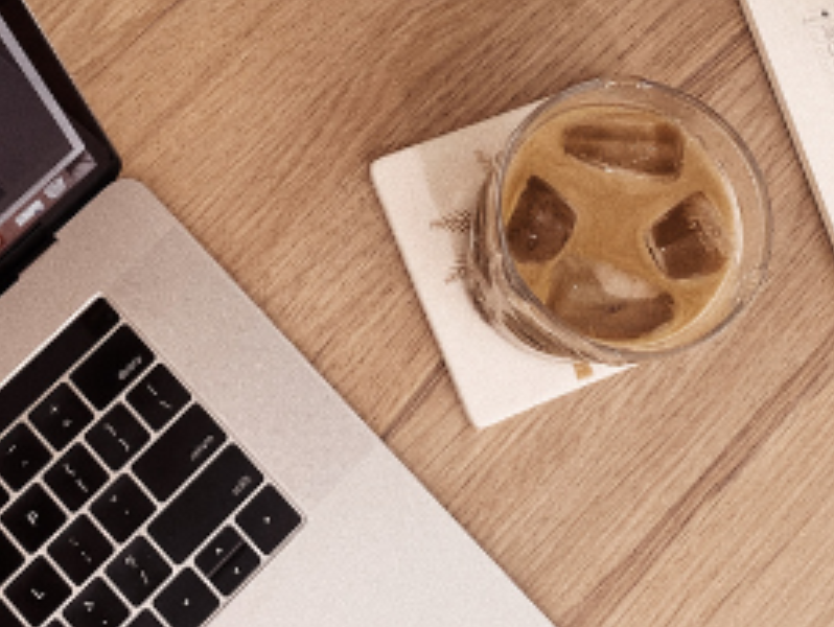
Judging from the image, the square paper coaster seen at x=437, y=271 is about 9.9cm long.
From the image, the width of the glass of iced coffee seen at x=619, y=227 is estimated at 9.3cm.
